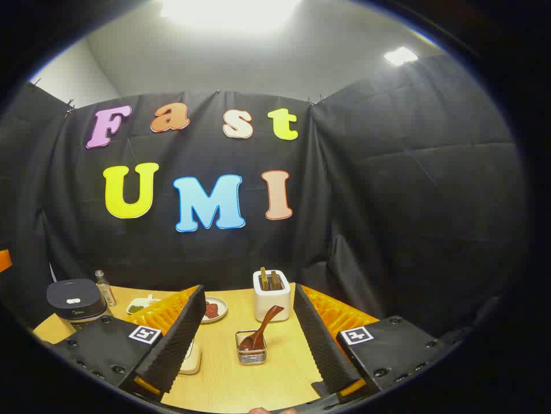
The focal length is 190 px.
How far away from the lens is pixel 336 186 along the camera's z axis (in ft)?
3.70

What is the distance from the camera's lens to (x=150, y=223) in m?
0.75

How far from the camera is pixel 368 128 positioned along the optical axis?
0.86 metres

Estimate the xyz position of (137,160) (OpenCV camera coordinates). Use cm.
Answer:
(-70.7, -28.8, 72.9)

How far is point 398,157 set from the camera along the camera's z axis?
0.73 metres

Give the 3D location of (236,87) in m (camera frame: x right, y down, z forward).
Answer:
(-0.272, -1.113, 1.174)

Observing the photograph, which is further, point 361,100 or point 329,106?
point 329,106

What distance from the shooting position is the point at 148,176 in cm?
75.7

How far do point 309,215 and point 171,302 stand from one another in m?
1.09

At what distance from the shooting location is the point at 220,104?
963mm

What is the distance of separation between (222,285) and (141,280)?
45.8 cm

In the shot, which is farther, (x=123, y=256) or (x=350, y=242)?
(x=350, y=242)

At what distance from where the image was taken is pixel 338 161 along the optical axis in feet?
3.59

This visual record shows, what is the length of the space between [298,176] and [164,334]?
46.36 inches

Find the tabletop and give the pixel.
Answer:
(227, 367)

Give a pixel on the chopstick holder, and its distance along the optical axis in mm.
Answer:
(251, 349), 327 mm

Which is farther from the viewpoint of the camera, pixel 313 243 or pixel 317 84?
pixel 317 84

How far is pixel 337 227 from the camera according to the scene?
1106mm

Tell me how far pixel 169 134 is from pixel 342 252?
1252 mm
